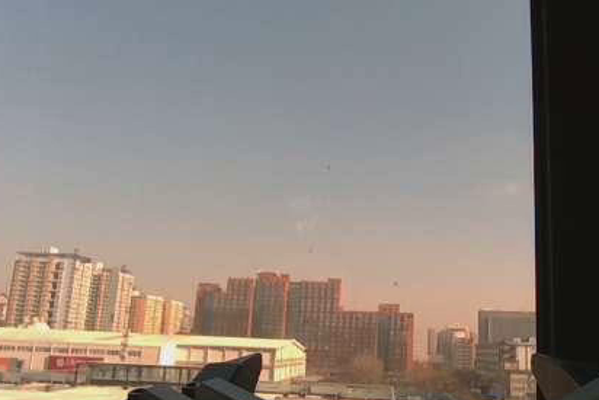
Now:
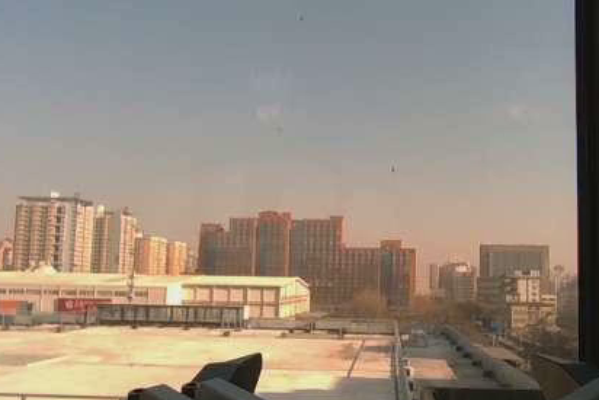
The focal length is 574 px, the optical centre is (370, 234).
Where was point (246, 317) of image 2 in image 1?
hidden
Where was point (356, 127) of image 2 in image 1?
[358, 193]
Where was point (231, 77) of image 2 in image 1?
[237, 141]
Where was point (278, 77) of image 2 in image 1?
[283, 142]
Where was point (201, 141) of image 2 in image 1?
[204, 202]
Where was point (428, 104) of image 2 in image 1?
[429, 172]
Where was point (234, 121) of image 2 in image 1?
[238, 183]
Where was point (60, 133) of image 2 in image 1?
[62, 189]
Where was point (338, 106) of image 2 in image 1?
[341, 172]
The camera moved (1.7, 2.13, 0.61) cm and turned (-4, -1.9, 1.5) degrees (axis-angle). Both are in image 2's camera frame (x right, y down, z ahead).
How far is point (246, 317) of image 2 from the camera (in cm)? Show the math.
Same point in image 1: hidden, so can't triangulate
Depth ≈ 51.1 cm
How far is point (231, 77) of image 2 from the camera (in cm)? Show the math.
Same point in image 1: (237, 141)
Lens distortion: small
With the camera's turn undone = (237, 141) rotated by (4, 1.9, -1.5) degrees = (252, 103)
Disparity in y = 103 − 77 = 26 px
Pixels from centre = 103 − 234 = -131 px
Depth = (focal length × move down − pixels from centre × move ahead) ÷ disparity = (574 × 2.13 − (-131) × 0.61) ÷ 26 = (1222.62 − (-79.91)) ÷ 26 = 1302.53 ÷ 26 = 50.1 cm
